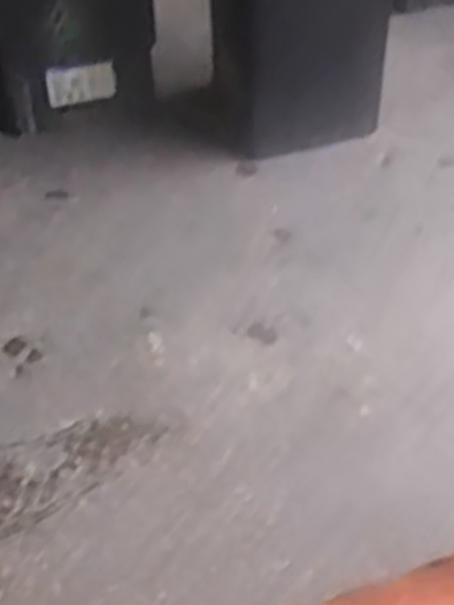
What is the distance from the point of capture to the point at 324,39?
107.1 centimetres

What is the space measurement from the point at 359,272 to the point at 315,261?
45 mm

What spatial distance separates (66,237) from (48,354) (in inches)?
7.01

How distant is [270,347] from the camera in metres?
0.965

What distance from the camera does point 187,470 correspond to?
0.867 m

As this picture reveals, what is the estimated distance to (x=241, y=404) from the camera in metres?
0.915

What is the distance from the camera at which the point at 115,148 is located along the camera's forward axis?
116.6cm

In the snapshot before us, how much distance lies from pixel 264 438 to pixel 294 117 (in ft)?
1.304

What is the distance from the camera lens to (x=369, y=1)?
1047mm

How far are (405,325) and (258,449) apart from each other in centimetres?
20.3

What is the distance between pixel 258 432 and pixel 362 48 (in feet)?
1.433

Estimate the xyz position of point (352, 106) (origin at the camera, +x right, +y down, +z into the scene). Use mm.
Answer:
(134, -210, 1120)

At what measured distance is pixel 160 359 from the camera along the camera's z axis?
0.946 meters

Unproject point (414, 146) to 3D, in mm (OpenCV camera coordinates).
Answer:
(206, -170, 1146)

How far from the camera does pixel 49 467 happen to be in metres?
0.862

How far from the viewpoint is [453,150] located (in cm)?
114.6
